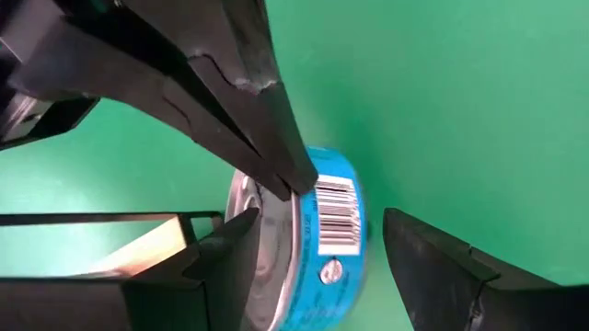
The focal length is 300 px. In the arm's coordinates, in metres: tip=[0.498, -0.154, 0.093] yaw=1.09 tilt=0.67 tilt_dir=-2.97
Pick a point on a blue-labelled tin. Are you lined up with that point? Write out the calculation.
Blue-labelled tin: at (311, 252)
Going straight down, the gripper lands at: (324, 220)
Gap right in the image ≈ -0.002 m
Gap up in the image ≈ -0.011 m
Image right, in the arm's axes = (cos(yaw), sin(yaw)) = (cos(1.09), sin(1.09)) = (0.462, 0.887)
Image up, in the arm's axes = (-sin(yaw), cos(yaw)) = (-0.887, 0.462)
Move = gap right * image right + gap up * image up = -0.002 * (0.462, 0.887) + (-0.011) * (-0.887, 0.462) = (0.009, -0.007) m
Target = tip + move = (0.498, -0.154) + (0.009, -0.007) = (0.507, -0.161) m
Distance to move = sqrt(0.009^2 + (-0.007)^2) = 0.011 m
Lined up (within 0.02 m)? 0.011 < 0.02, so yes
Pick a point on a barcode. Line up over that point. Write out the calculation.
Barcode: at (334, 188)
Going straight down, the gripper lands at: (324, 220)
Gap right in the image ≈ 0.004 m
Gap up in the image ≈ 0.012 m
Image right, in the arm's axes = (cos(yaw), sin(yaw)) = (cos(1.09), sin(1.09)) = (0.462, 0.887)
Image up, in the arm's axes = (-sin(yaw), cos(yaw)) = (-0.887, 0.462)
Move = gap right * image right + gap up * image up = 0.004 * (0.462, 0.887) + 0.012 * (-0.887, 0.462) = (-0.009, 0.009) m
Target = tip + move = (0.498, -0.154) + (-0.009, 0.009) = (0.489, -0.145) m
Distance to move = sqrt((-0.009)^2 + 0.009^2) = 0.013 m
Lined up before the move (within 0.02 m)? 0.013 < 0.02, so yes
